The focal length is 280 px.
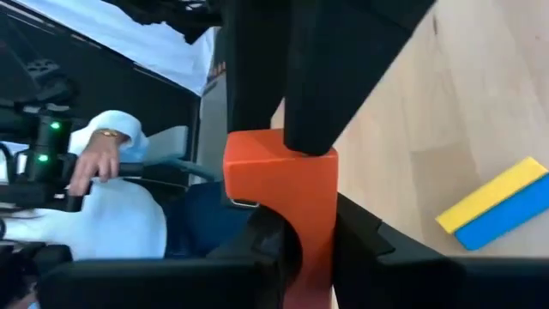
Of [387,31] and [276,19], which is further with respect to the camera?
[276,19]

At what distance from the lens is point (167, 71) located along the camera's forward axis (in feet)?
7.381

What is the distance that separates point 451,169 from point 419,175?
2.5 cm

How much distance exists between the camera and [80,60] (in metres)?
1.810

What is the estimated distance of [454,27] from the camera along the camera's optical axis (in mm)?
257

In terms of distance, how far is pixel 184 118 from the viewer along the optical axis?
7.591 feet

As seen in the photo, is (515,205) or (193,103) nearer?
(515,205)

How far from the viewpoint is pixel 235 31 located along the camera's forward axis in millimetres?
98

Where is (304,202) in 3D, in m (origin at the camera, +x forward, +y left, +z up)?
(0.074, -0.008, -0.013)

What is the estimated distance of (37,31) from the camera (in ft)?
5.468

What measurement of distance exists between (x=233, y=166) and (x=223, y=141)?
2001 mm

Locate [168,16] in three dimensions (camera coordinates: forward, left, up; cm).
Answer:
(62.9, 23.9, 31.2)

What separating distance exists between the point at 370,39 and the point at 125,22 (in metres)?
2.467

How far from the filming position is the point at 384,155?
0.906 feet

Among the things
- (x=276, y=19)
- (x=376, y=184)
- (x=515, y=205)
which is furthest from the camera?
(x=376, y=184)

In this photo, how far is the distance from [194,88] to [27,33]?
1.106m

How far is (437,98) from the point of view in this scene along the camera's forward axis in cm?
25.3
